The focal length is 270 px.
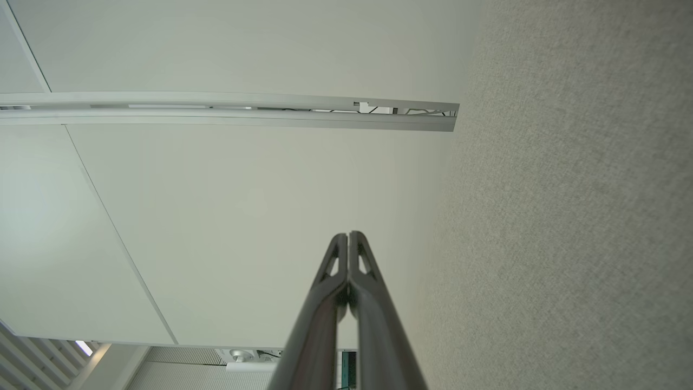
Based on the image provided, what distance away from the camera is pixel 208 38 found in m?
0.57

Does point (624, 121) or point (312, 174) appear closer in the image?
point (624, 121)

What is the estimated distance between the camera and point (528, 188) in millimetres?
187

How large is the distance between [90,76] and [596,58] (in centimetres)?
89.0

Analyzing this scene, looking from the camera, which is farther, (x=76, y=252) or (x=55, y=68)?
(x=76, y=252)

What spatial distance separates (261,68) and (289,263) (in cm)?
55.4

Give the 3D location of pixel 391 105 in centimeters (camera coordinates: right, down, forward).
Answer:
(11.1, -27.1, 64.5)

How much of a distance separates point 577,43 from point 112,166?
0.92 metres

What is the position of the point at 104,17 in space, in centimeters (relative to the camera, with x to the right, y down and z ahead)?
(-51.2, -42.9, 53.8)

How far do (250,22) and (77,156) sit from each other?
0.56 meters

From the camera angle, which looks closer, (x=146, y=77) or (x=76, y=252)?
(x=146, y=77)

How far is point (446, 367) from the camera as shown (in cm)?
32.7

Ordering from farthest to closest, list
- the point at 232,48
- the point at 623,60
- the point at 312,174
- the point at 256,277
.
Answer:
1. the point at 256,277
2. the point at 312,174
3. the point at 232,48
4. the point at 623,60

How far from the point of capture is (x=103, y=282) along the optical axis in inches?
33.64

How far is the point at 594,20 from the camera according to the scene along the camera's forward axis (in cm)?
13.5

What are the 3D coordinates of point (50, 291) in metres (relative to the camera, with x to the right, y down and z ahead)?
(-0.987, 0.243, 0.857)

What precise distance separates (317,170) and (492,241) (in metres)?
0.55

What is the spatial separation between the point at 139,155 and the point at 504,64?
806 millimetres

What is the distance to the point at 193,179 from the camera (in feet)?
2.35

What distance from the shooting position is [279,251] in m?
0.84

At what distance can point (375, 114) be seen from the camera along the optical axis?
2.147ft

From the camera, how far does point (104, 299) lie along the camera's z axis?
89.2 cm

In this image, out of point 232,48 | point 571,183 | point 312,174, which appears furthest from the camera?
point 312,174
